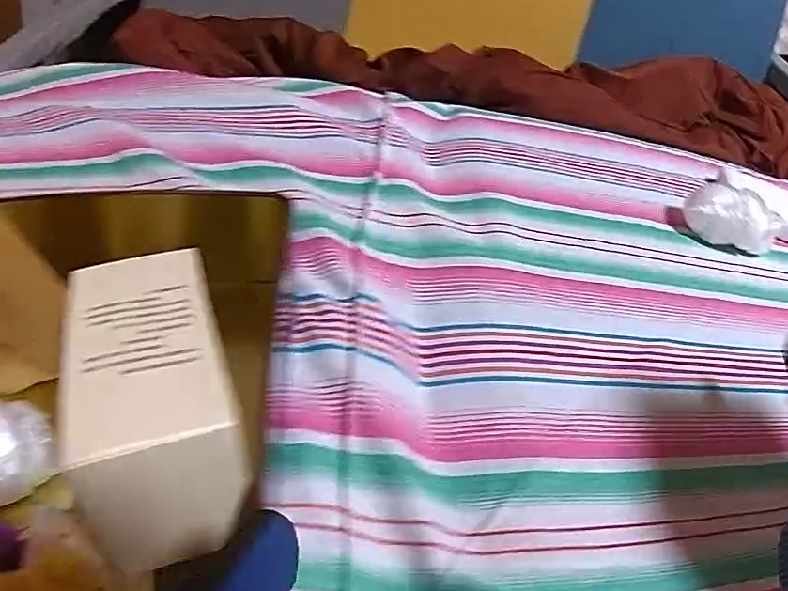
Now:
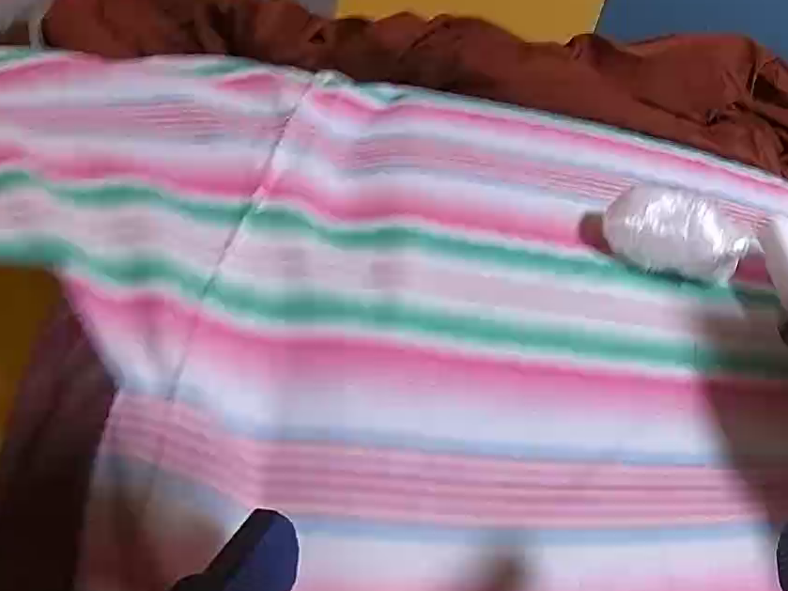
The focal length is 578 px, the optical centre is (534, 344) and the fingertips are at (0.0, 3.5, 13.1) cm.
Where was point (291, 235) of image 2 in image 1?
[411, 203]
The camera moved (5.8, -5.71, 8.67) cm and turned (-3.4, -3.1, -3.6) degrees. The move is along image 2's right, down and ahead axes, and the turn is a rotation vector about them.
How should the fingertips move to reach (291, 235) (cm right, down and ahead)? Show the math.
Match in image 1: (411, 203)
Lens distortion: too large to triangulate
Depth by eye ≈ 23.4 cm
Right of the camera ≈ -10.7 cm
Down from the camera ≈ -4.8 cm
Offset = (right, down, depth) − fingertips = (-10.7, -4.8, 23.4) − (0.0, 3.5, 13.1) = (-10.7, -8.3, 10.3) cm
Is that point where the fingertips would close? no
